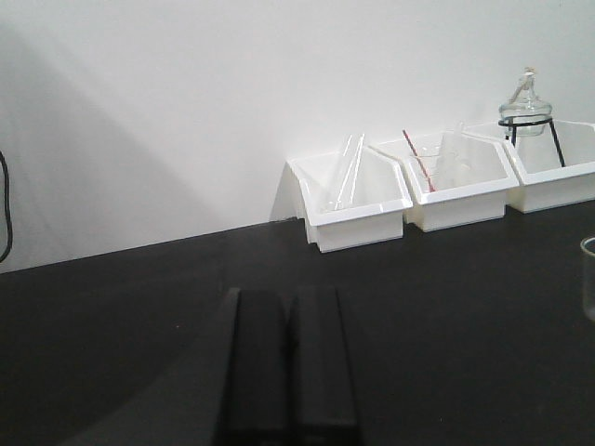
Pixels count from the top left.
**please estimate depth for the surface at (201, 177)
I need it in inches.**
33.9

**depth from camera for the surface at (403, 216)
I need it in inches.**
29.4

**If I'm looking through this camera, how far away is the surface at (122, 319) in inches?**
23.6

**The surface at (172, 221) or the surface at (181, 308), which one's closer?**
surface at (181, 308)

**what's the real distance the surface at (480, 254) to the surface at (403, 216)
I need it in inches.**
6.3

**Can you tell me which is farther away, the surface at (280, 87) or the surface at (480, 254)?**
surface at (280, 87)

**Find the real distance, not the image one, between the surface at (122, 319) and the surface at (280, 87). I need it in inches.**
18.8

